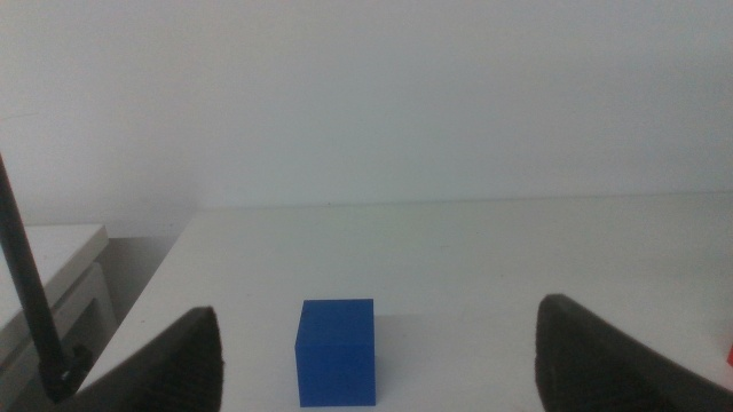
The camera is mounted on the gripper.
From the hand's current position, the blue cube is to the left.
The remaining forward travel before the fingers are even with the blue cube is 16.7 centimetres.
